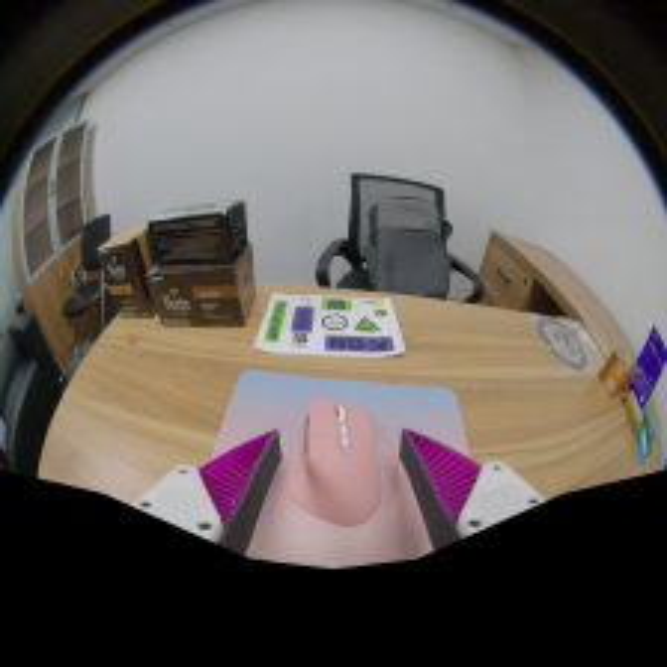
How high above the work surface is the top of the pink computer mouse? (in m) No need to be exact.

around 0.04 metres

